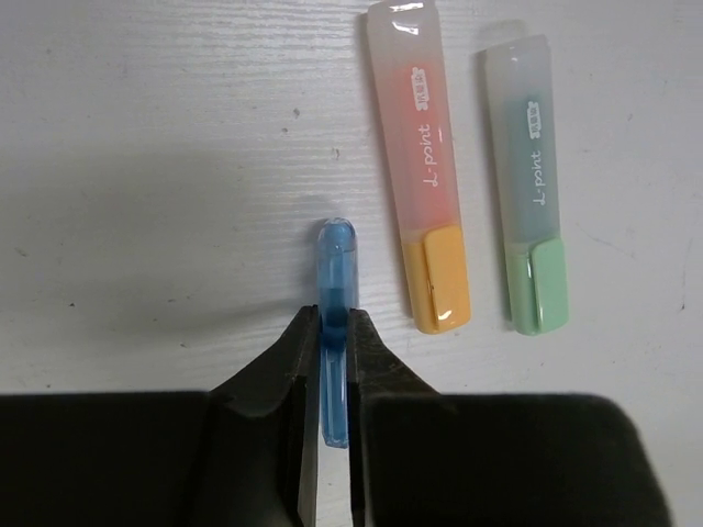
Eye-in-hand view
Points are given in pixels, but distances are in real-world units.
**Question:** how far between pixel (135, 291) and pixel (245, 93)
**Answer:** Around 0.073 meters.

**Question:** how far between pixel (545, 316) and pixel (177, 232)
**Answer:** Around 0.144 meters.

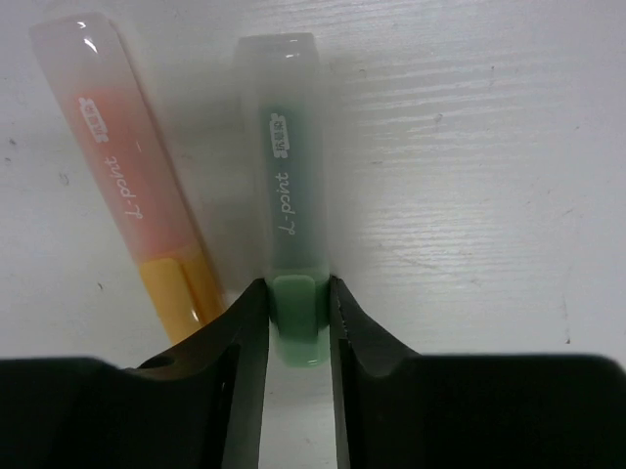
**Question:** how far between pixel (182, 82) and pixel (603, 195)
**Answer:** Around 0.146 meters.

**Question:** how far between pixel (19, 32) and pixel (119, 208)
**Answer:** Around 0.057 meters.

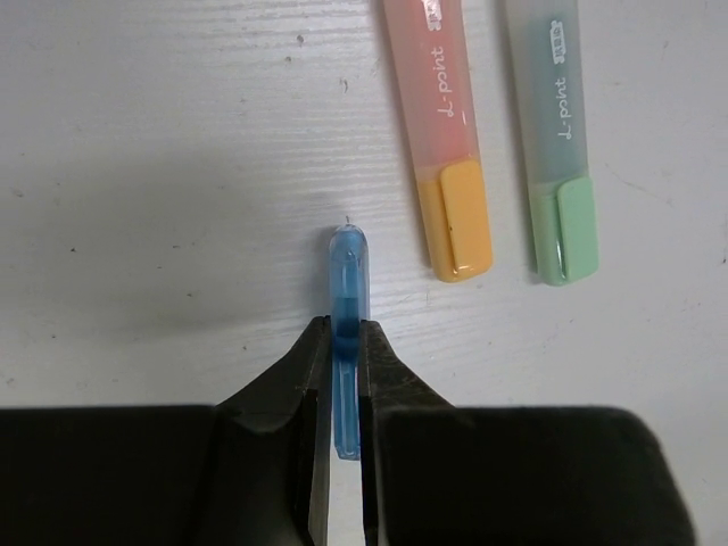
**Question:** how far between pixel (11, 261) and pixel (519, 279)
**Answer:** Around 0.179 meters.

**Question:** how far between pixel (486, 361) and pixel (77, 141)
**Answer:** Around 0.171 meters.

